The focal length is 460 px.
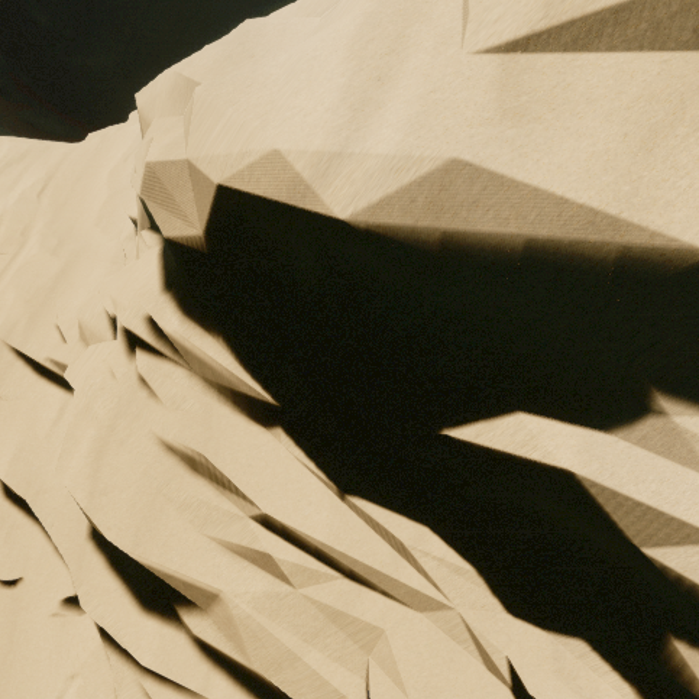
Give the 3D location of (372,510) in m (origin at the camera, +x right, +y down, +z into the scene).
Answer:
(0.24, 1.68, 4.67)

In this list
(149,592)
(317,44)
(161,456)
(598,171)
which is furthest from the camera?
(149,592)

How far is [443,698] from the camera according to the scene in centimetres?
421

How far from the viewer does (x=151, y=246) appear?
680 cm

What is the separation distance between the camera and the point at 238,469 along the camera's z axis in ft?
16.3

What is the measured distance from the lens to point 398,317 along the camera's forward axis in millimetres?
3754

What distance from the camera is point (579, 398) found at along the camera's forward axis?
11.2ft

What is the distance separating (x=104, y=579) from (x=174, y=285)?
431cm

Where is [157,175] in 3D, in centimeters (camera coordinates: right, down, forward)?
(-197, -175, 488)

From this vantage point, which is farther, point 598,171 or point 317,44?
point 317,44

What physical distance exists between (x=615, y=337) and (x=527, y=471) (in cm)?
120

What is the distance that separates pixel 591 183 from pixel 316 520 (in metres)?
3.78

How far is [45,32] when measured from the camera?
111ft

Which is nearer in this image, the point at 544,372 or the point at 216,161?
the point at 544,372

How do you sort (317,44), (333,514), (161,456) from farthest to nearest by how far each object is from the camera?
(161,456)
(333,514)
(317,44)

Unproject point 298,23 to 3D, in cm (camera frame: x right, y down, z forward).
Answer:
(-54, -342, 523)

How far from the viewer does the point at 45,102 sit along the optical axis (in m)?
38.2

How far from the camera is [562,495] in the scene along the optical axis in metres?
3.53

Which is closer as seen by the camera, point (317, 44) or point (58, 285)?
point (317, 44)

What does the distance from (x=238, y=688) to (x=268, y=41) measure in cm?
777

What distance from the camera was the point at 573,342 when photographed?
3.22 m

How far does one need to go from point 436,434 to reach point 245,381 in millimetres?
2272

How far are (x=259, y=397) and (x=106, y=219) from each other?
36.8 feet
